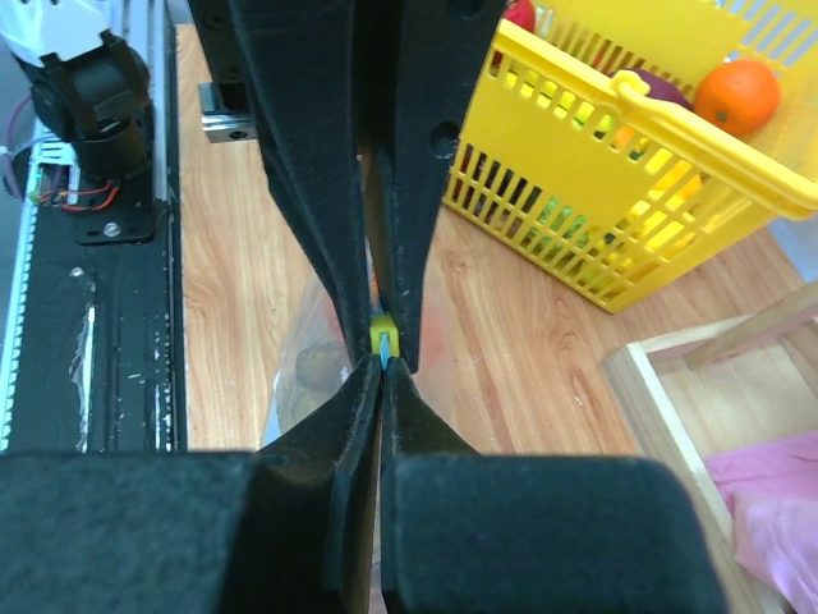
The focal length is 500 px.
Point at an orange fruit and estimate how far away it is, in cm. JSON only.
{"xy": [739, 95], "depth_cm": 49.4}
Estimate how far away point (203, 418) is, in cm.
41.4
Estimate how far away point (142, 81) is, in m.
0.425
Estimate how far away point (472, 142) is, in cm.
45.7
